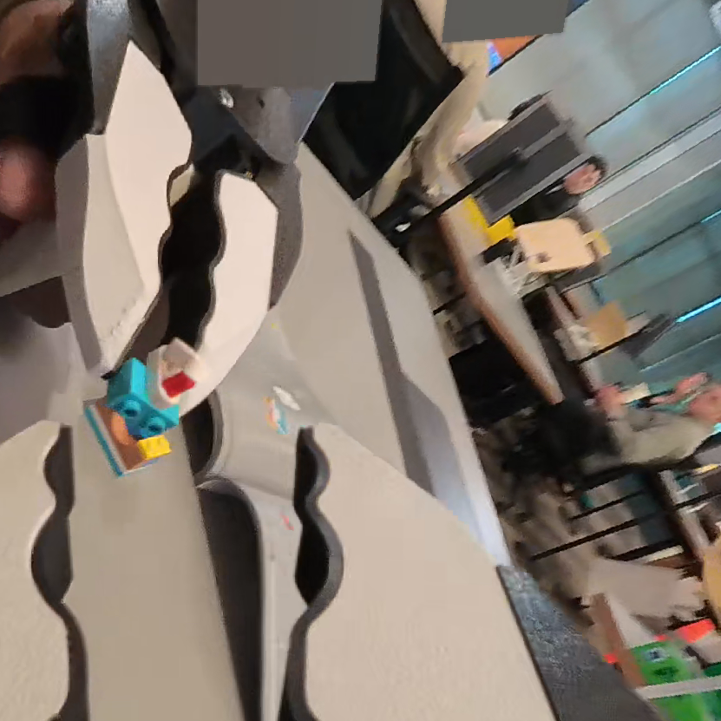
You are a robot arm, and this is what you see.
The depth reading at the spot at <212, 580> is 29.2 cm.
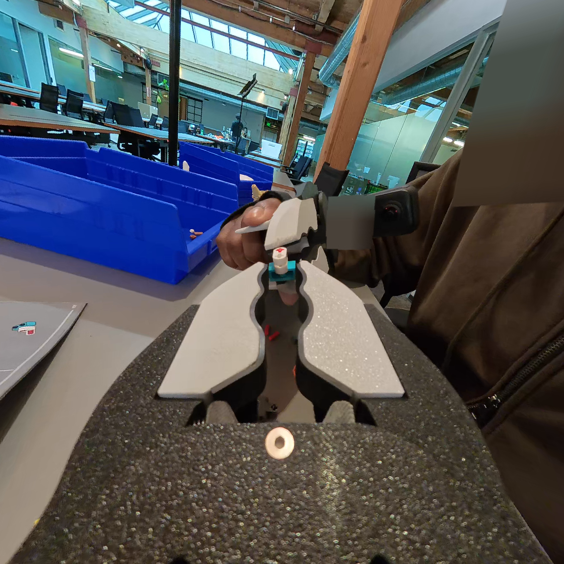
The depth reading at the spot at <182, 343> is 7.8 cm.
